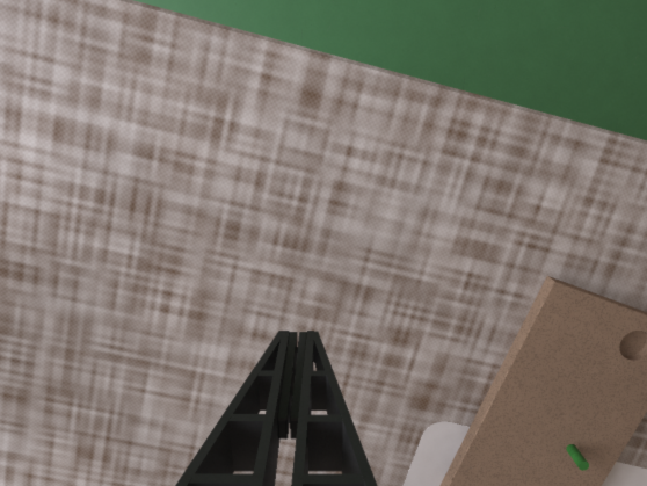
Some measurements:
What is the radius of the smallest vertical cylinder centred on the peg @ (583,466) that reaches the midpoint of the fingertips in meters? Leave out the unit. 0.214
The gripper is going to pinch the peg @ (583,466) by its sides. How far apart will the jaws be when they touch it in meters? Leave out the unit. 0.006
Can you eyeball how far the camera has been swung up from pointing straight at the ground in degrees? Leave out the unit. 15
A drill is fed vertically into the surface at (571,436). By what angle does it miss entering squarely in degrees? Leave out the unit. 0
